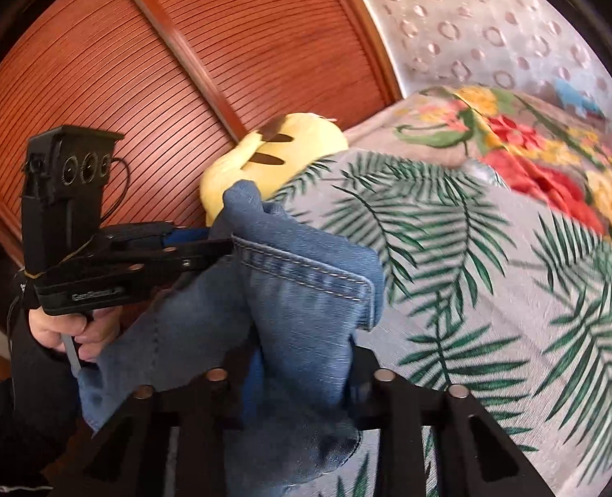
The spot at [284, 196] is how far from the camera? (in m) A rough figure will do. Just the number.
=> 0.25
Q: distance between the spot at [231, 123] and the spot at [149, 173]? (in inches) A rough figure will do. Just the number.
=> 10
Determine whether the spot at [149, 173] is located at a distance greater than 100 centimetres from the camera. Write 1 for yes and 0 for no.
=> 0
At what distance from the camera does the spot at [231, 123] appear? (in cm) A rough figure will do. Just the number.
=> 59
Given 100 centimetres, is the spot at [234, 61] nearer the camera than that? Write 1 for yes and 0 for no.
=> 1
